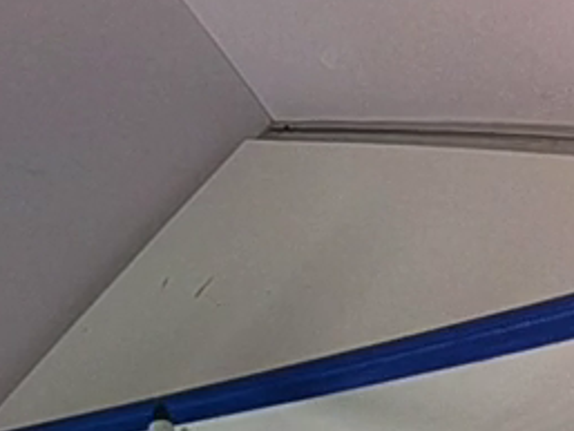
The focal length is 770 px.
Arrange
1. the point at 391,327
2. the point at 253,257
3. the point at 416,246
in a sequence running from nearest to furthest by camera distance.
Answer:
the point at 391,327 → the point at 416,246 → the point at 253,257

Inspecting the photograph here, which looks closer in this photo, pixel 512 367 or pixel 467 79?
pixel 512 367

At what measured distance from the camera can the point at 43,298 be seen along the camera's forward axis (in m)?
0.746

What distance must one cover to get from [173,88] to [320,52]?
7.05 inches

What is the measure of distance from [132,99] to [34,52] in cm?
11.5

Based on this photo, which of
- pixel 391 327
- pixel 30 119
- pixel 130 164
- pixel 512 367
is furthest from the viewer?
pixel 130 164

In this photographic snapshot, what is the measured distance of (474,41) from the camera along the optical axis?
576 mm

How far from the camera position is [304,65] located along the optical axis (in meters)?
0.761

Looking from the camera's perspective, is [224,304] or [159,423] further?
[224,304]

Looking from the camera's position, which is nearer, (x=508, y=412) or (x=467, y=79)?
(x=508, y=412)

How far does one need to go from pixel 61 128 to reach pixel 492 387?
2.227ft

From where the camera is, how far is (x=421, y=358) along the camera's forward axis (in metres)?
0.134

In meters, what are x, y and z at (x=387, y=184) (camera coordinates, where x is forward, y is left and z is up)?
(0.621, -0.081, 0.026)

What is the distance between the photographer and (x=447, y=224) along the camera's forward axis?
21.22 inches

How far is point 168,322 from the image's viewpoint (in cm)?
64.9

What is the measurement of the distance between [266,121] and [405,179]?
30.2cm

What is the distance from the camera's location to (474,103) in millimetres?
631

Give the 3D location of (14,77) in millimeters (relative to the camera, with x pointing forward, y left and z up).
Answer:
(716, 262, 141)

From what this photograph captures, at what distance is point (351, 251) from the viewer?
0.579 m

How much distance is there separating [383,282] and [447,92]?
0.205 metres

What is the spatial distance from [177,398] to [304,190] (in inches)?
21.02

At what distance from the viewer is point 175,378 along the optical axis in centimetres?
57.9

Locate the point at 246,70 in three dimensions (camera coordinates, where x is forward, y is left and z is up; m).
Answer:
(0.844, 0.042, 0.161)
